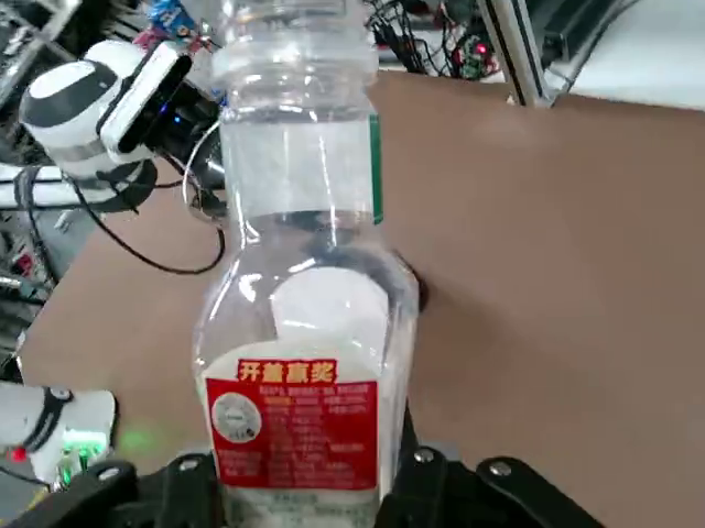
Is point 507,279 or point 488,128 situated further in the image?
point 488,128

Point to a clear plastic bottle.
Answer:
(303,331)

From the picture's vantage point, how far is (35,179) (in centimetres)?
53.7

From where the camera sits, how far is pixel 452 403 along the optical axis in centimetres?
56.2

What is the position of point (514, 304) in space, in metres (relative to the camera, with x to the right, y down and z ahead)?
(0.215, 0.051, 0.568)

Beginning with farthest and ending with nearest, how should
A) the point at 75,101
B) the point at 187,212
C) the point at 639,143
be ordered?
the point at 187,212, the point at 639,143, the point at 75,101

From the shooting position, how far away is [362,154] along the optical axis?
10.5cm

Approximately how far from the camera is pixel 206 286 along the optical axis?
937mm

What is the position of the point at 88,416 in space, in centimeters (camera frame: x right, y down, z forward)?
(-55.2, 31.4, 88.1)

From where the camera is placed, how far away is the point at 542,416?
1.641 ft

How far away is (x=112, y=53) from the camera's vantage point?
19.17 inches

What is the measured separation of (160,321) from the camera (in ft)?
3.208

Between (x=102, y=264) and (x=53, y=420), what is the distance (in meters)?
0.537

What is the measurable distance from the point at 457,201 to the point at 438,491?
62.0cm

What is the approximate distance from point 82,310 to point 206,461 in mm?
1328

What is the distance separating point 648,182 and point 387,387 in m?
0.585

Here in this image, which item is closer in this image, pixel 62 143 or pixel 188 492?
pixel 188 492

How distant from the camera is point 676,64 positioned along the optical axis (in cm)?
57.7
